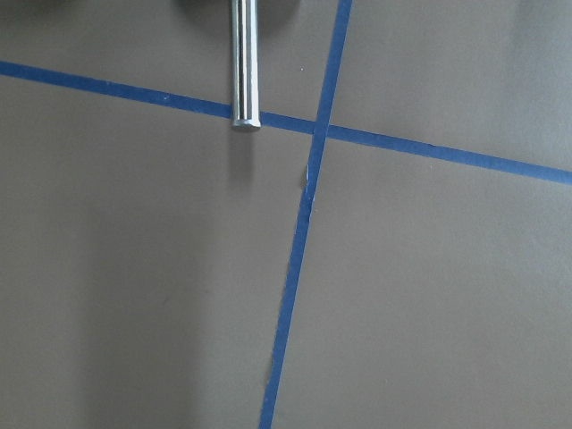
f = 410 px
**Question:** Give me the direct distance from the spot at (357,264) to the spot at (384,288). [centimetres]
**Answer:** about 2.9 cm

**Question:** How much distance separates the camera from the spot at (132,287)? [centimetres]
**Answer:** about 31.2 cm

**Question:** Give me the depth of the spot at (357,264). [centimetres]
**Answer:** about 32.1 cm

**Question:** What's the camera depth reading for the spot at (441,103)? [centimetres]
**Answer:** about 31.8 cm

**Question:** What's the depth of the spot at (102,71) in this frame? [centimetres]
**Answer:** about 30.1 cm

